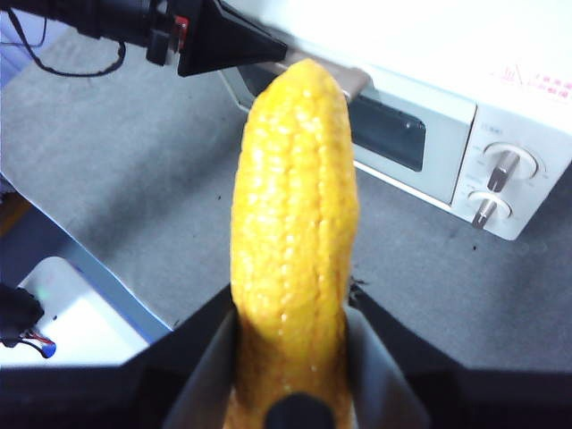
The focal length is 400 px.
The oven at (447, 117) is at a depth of 28.7 centimeters.
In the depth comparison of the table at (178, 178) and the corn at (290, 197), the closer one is the corn.
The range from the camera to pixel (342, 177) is 10.2 centimeters.
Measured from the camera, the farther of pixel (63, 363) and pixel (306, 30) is pixel (63, 363).
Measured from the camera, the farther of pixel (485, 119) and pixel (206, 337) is pixel (485, 119).
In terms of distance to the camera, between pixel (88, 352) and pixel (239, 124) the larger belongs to pixel (239, 124).
